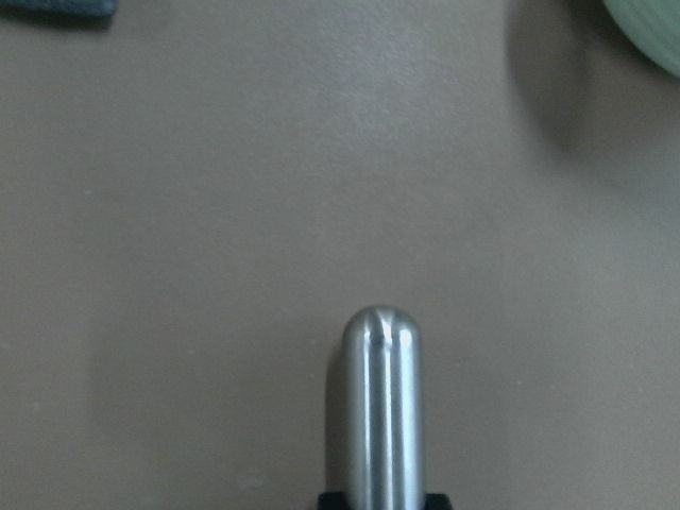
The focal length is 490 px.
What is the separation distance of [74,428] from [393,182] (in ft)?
0.396

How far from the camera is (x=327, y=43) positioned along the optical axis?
0.161m

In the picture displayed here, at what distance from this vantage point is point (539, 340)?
15.7cm

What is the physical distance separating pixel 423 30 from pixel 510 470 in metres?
0.145

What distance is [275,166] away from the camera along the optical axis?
0.509 feet

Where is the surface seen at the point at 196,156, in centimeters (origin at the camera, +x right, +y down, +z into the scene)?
(-4.5, -3.0, 15.3)

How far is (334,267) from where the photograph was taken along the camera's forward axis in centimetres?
15.3

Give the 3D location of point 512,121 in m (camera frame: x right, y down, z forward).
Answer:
(0.058, -0.044, 0.164)

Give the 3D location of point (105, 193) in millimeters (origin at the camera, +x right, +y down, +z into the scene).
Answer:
(-72, -18, 150)

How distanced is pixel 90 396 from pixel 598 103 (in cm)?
18.8

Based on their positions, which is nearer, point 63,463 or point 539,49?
point 63,463

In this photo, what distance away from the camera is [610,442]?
0.156 metres

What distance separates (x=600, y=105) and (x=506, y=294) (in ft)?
0.243

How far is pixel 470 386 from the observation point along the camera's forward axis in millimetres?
154

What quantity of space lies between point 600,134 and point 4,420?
0.680ft

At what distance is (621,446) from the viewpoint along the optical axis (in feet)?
0.512

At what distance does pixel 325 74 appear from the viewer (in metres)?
0.160

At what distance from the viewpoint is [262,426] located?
146mm

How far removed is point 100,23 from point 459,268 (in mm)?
138
